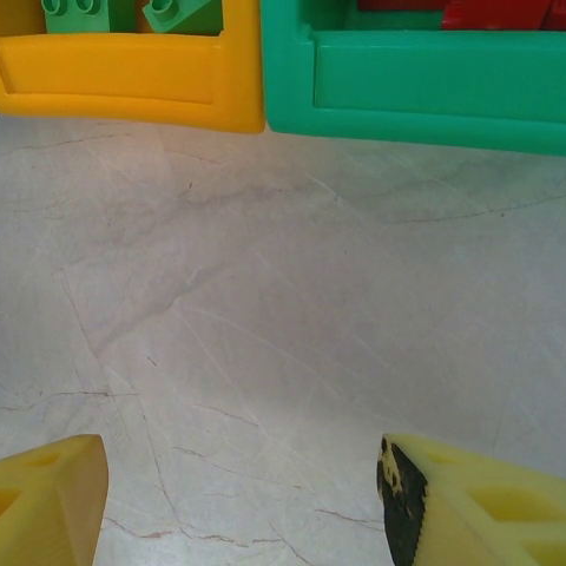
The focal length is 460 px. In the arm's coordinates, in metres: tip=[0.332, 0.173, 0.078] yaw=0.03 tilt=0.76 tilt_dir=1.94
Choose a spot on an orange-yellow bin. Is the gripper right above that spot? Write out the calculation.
Orange-yellow bin: pixel (110, 77)
Spot straight below the gripper: (300, 436)
Error right in the picture ≈ -0.052 m
Error up in the picture ≈ 0.121 m
Picture right, in the arm's axes = (cos(yaw), sin(yaw)) = (cos(0.03), sin(0.03)) = (1.000, 0.030)
Picture up, in the arm's axes = (-sin(yaw), cos(yaw)) = (-0.030, 1.000)
Move = error right · picture right + error up · picture up = -0.052 · (1.000, 0.030) + 0.121 · (-0.030, 1.000) = (-0.056, 0.119) m
New position = tip + move = (0.332, 0.173) + (-0.056, 0.119) = (0.276, 0.292) m
Distance to move = √((-0.056)² + 0.119²) = 0.132 m
Lined up (within 0.02 m)? 0.132 ≥ 0.02, so no
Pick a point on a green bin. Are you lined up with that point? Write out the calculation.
Green bin: pixel (452, 83)
Spot straight below the gripper: (300, 436)
Error right in the picture ≈ 0.052 m
Error up in the picture ≈ 0.090 m
Picture right, in the arm's axes = (cos(yaw), sin(yaw)) = (cos(0.03), sin(0.03)) = (1.000, 0.030)
Picture up, in the arm's axes = (-sin(yaw), cos(yaw)) = (-0.030, 1.000)
Move = error right · picture right + error up · picture up = 0.052 · (1.000, 0.030) + 0.090 · (-0.030, 1.000) = (0.049, 0.092) m
New position = tip + move = (0.332, 0.173) + (0.049, 0.092) = (0.381, 0.265) m
Distance to move = √(0.049² + 0.092²) = 0.104 m
Lined up (within 0.02 m)? 0.104 ≥ 0.02, so no
